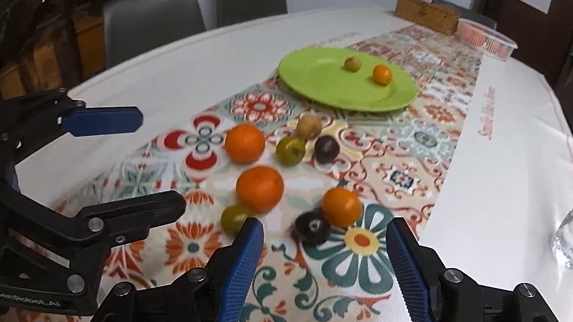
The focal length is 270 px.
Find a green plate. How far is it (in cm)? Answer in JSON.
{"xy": [321, 79], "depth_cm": 41.3}
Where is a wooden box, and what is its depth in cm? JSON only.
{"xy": [425, 15], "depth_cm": 92.2}
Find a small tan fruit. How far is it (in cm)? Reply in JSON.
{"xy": [353, 63], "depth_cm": 44.4}
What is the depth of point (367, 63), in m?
0.475
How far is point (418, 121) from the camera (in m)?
0.369
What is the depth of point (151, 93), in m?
0.345
